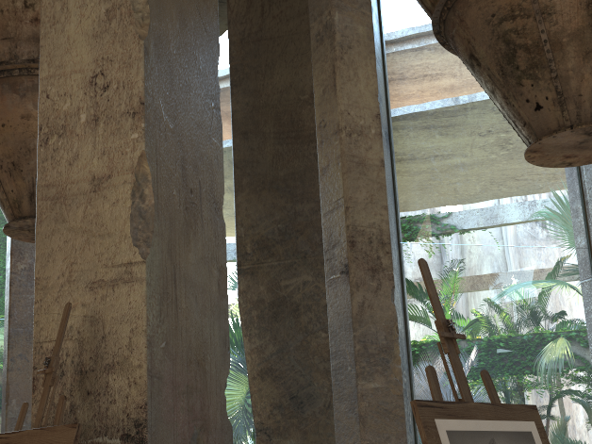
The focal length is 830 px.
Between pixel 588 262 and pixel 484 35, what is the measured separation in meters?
33.5

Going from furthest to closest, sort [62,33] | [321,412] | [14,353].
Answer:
1. [14,353]
2. [321,412]
3. [62,33]

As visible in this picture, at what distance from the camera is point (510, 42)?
635 centimetres

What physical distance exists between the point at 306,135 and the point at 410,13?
52.9ft

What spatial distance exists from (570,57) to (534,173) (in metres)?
43.9

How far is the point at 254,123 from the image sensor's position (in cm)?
797

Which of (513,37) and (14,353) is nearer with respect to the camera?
(513,37)

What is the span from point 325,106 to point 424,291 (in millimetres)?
43046

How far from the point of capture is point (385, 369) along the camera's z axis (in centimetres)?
499

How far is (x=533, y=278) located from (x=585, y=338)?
7.81m

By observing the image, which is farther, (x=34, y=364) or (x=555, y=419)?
(x=555, y=419)

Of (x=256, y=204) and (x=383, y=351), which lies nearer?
(x=383, y=351)

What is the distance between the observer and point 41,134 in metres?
4.29

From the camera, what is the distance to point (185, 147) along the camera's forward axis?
4.60 meters

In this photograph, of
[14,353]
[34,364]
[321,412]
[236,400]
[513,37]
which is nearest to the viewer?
[34,364]

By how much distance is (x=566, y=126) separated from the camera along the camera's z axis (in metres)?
6.25

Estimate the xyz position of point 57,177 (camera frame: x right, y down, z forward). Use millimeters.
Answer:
(-1217, -227, 4184)

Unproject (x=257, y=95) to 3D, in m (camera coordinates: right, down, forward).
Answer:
(-0.37, -1.21, 8.04)

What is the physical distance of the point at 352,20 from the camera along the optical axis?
5.67m

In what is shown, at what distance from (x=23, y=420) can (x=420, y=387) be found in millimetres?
36930

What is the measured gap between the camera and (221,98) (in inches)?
1702

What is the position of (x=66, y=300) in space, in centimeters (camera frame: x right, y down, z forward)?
(-112, 38, 397)

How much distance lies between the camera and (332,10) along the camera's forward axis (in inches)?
222
